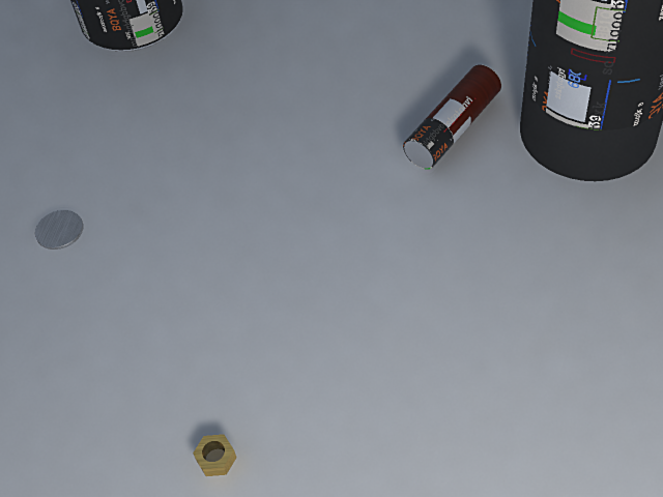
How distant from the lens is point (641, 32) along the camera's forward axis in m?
0.44

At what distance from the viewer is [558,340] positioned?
1.528 feet

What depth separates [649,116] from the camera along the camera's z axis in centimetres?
49.1

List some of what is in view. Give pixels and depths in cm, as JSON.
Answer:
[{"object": "battery", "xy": [452, 116], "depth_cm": 53.2}, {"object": "coin", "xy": [59, 230], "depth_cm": 52.9}, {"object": "nut", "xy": [209, 446], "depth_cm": 44.3}]

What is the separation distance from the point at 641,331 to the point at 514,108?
0.16 meters

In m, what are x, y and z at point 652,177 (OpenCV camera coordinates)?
(0.173, -0.038, 0.521)

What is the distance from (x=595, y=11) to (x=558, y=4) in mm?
19

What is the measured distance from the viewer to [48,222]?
0.53 m

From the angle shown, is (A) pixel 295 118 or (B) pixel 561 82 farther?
(A) pixel 295 118

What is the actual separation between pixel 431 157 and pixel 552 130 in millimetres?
65

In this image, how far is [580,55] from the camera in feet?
1.50

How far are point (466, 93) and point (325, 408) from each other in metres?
0.20

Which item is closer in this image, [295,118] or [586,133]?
[586,133]

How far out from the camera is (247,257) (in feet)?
1.68

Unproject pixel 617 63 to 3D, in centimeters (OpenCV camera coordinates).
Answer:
(13.5, -8.7, 45.5)

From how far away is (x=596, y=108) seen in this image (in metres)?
0.48

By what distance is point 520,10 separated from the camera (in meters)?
0.61
